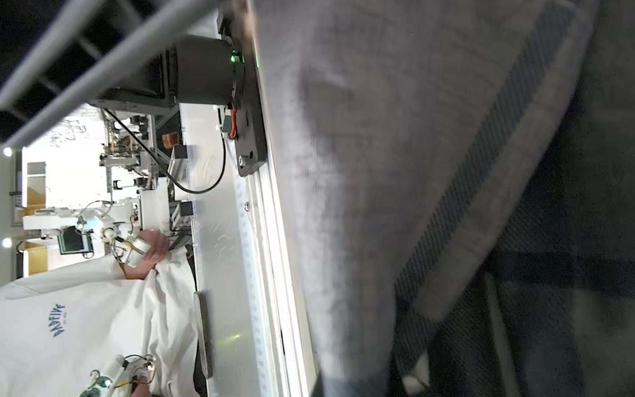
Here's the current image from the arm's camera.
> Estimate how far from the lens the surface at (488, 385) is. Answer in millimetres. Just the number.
69
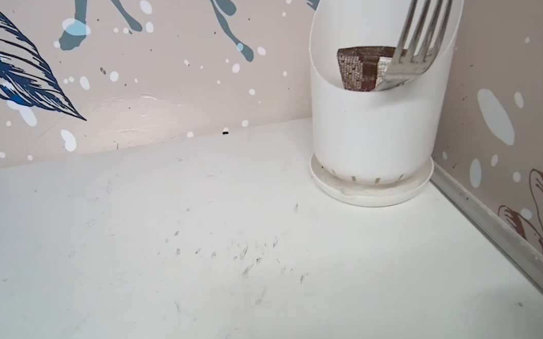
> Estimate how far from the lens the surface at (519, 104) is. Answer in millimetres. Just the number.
353
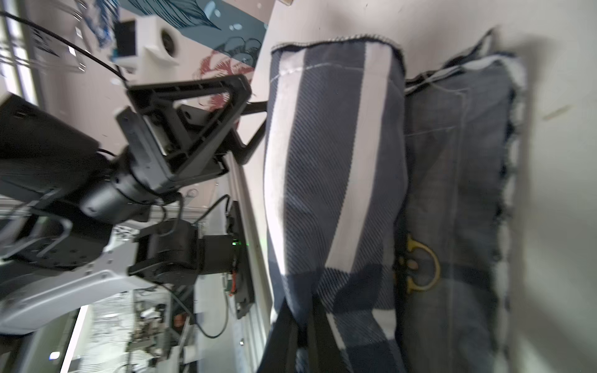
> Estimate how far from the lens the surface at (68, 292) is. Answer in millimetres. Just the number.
262
